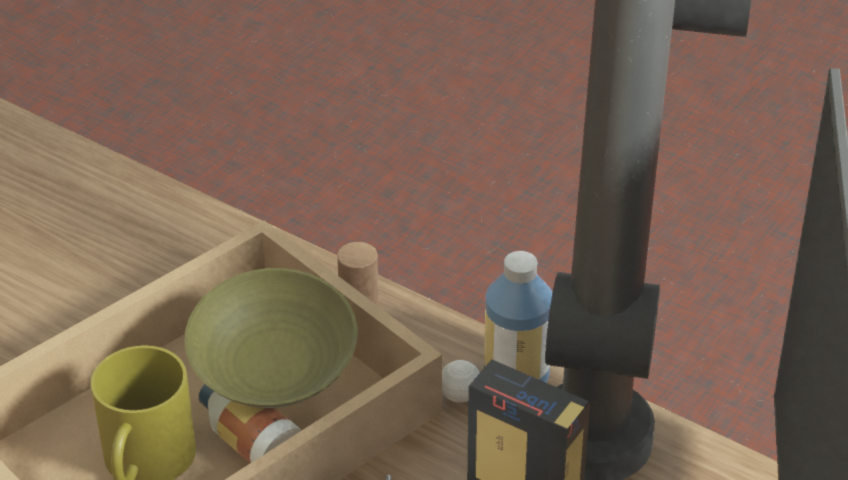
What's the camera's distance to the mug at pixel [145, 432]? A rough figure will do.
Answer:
Maybe 5 feet.
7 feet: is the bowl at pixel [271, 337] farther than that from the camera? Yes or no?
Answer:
No.
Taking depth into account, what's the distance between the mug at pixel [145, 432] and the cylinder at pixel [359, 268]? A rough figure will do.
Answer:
Straight line: 1 foot.
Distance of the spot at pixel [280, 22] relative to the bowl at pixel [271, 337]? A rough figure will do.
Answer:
Roughly 6 feet.
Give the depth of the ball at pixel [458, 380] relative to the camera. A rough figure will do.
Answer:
It's about 6 feet away.
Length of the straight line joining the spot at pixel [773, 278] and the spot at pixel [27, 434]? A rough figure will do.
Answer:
approx 5 feet
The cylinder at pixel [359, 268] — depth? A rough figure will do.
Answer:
Looks like 6 feet.
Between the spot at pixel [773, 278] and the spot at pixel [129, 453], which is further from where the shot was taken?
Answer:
the spot at pixel [773, 278]
